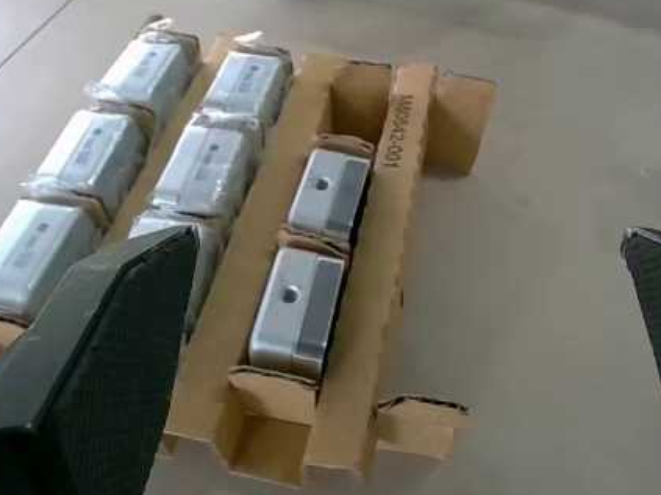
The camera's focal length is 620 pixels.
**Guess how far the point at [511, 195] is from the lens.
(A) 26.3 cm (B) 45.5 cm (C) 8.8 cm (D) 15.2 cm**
(A) 26.3 cm

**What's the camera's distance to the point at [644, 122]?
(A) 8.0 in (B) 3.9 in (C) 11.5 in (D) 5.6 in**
(C) 11.5 in

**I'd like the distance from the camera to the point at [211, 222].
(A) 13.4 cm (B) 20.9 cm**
(B) 20.9 cm

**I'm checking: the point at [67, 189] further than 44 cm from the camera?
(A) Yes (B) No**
(B) No

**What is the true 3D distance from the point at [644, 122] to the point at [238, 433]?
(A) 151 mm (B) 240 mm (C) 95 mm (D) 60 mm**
(B) 240 mm

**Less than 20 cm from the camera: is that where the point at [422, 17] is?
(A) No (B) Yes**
(A) No

